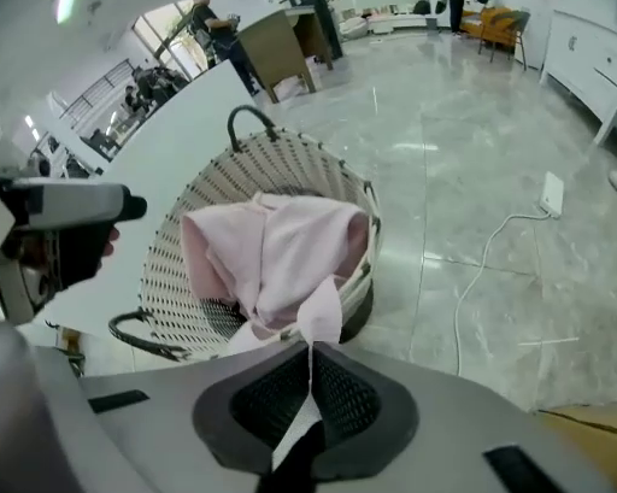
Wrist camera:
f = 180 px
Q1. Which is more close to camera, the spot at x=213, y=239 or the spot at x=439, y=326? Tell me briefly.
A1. The spot at x=213, y=239 is closest.

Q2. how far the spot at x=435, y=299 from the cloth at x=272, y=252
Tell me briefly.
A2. My estimate is 462 mm.

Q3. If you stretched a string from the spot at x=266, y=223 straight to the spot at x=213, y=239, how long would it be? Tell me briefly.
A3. Estimated: 69 mm.

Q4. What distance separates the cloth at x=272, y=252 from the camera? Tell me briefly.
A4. Roughly 218 mm from the viewpoint.

